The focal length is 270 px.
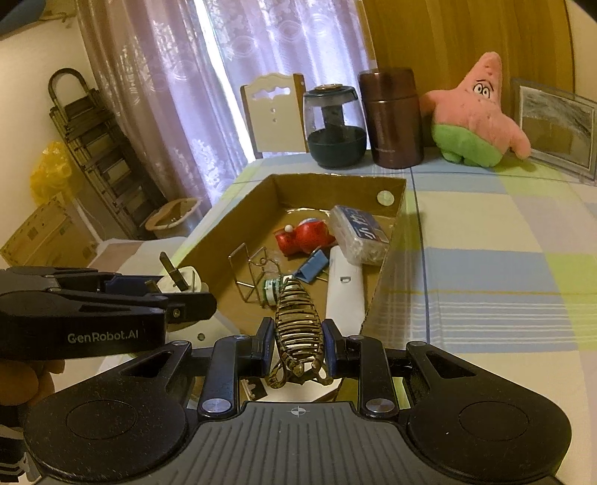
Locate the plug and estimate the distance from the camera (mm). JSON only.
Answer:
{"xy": [179, 282], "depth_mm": 181}

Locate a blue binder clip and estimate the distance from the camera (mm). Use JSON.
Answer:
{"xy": [312, 267], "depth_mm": 327}

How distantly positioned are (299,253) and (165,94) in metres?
1.665

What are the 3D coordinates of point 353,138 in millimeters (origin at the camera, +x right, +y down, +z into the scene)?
(111, -235, 505)

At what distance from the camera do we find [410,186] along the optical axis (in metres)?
0.439

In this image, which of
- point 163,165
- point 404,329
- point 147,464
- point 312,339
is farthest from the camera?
point 163,165

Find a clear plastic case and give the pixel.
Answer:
(360, 233)

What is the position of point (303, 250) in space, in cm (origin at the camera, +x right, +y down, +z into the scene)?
(0.9, -1.0, 34.8)

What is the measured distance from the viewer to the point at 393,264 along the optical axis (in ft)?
0.962

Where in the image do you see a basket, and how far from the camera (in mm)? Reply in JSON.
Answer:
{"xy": [174, 216], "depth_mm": 1877}

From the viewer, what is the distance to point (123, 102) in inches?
58.65

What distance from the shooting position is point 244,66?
1.220 m

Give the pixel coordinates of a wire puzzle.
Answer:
[250, 272]

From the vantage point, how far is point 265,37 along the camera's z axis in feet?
3.572

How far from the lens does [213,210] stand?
52.8 centimetres

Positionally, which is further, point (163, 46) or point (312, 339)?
point (163, 46)

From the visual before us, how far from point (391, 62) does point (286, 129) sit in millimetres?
794

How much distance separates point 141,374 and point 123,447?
0.035m

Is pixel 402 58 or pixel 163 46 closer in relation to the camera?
pixel 402 58

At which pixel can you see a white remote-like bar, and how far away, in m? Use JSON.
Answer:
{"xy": [345, 287], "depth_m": 0.286}

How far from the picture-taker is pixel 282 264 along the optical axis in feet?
1.181

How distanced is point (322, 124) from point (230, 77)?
1133 mm

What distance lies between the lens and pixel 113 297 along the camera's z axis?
116mm
